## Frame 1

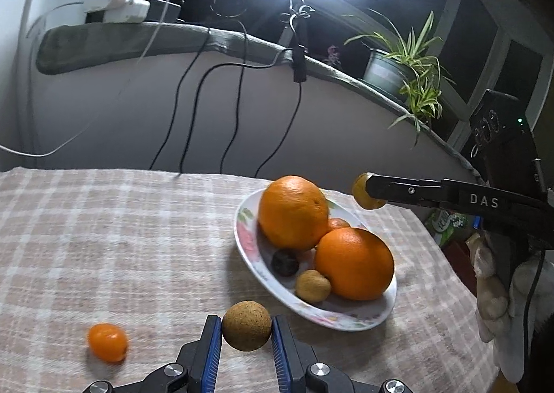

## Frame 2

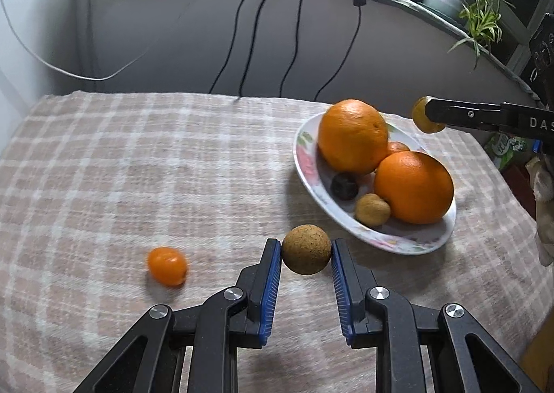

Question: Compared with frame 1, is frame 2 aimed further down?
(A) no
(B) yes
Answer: B

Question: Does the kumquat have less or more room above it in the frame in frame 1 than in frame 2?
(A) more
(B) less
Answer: A

